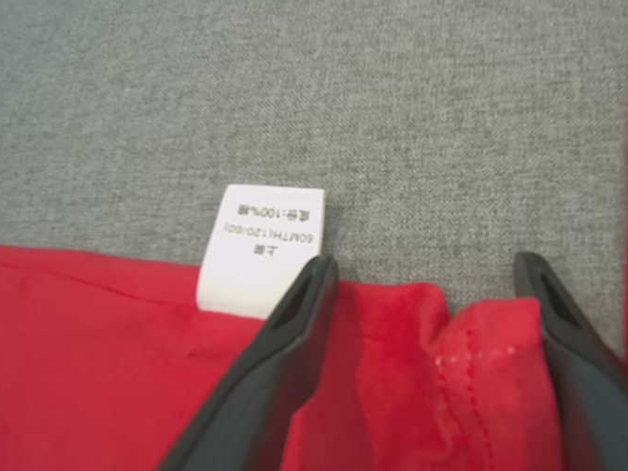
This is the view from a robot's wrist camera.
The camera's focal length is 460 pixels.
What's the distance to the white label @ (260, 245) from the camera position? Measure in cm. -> 11.4
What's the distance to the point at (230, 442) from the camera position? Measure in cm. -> 6.7
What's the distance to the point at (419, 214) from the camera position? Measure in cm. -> 10.3
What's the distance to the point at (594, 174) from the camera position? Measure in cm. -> 9.0
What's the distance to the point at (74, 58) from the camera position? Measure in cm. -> 17.2
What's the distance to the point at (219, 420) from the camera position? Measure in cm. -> 7.0
